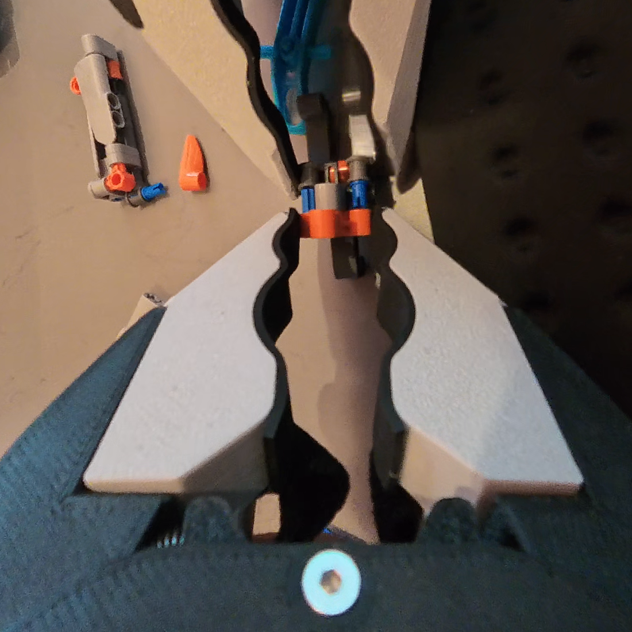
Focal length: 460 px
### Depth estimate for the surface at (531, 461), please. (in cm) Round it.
It's 7 cm away.

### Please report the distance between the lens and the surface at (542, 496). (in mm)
Maybe 64 mm.

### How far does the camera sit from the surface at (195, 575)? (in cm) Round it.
5 cm.

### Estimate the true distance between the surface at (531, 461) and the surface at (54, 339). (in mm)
Close to 217 mm.

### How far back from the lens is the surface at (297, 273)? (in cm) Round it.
The camera is 17 cm from the surface at (297, 273).

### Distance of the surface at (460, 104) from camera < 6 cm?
No.

